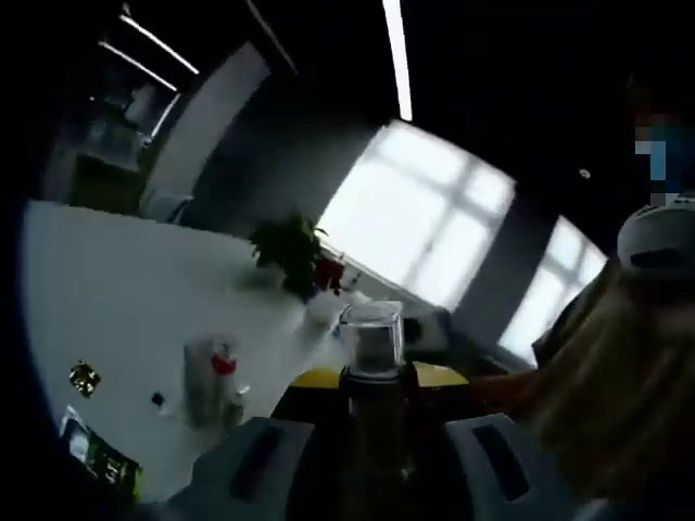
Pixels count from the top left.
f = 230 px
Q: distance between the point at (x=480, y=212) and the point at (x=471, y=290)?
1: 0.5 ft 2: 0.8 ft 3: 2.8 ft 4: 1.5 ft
3
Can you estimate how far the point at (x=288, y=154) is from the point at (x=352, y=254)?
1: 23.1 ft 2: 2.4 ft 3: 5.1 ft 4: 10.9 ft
3
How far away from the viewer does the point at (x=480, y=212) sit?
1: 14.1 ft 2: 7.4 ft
2
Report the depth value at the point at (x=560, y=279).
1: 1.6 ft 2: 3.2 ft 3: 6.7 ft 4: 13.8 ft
3
